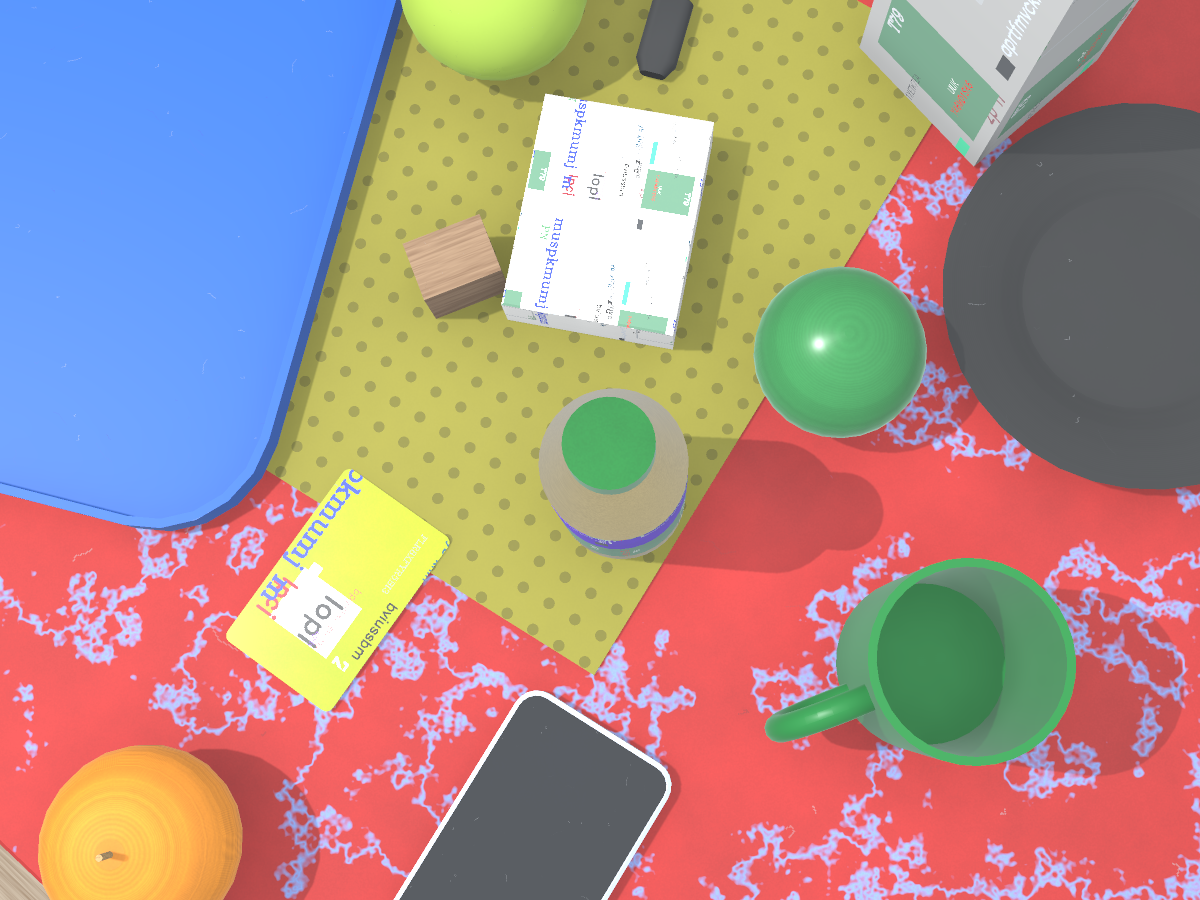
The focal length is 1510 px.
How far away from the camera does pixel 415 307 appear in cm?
63.3

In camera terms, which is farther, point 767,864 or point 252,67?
point 252,67

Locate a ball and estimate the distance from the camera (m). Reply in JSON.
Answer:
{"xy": [840, 352], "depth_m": 0.555}

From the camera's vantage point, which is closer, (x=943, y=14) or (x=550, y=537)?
(x=943, y=14)

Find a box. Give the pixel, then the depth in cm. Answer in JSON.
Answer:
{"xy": [608, 221], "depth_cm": 60.7}

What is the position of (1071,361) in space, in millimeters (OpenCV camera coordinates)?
(193, -36, 615)

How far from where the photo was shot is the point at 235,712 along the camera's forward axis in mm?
612

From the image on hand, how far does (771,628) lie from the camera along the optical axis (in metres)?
0.608

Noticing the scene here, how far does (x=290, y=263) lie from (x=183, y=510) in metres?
0.112

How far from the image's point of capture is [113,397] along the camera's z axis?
2.066 ft

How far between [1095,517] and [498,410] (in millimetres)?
247

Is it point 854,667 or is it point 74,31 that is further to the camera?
point 74,31

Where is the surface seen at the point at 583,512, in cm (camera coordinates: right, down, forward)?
(-0.6, 2.1, 50.8)

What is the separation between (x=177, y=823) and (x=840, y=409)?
11.29 inches

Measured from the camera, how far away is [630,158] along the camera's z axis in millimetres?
610

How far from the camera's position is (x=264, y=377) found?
62.8 centimetres

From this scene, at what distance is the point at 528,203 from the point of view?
23.99 inches

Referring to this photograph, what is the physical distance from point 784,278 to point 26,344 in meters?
0.320

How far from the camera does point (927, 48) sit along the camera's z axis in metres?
0.587
